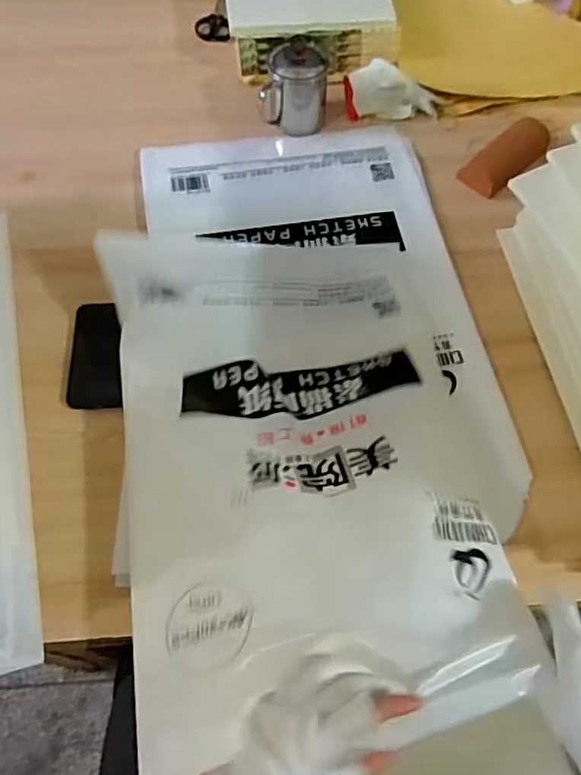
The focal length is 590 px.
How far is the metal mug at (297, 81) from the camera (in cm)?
89.0
